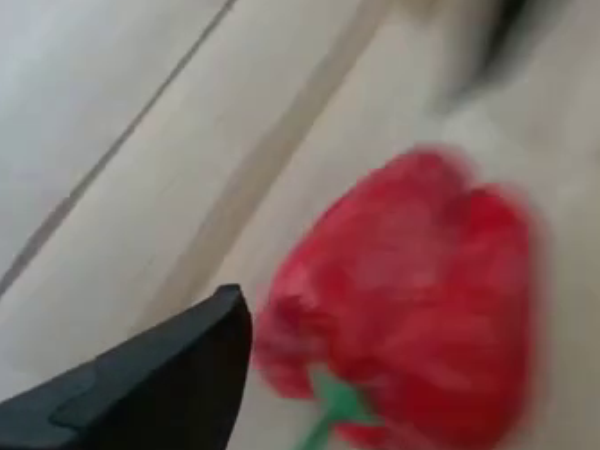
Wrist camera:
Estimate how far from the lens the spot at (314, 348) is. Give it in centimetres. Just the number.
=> 12.1
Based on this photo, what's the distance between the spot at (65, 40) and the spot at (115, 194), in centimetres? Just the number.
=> 5.3
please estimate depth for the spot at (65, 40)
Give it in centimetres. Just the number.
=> 19.0
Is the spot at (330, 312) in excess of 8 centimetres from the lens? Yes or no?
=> yes
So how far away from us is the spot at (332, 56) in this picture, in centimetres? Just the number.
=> 19.5
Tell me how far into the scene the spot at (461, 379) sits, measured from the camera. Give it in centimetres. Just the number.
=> 10.9
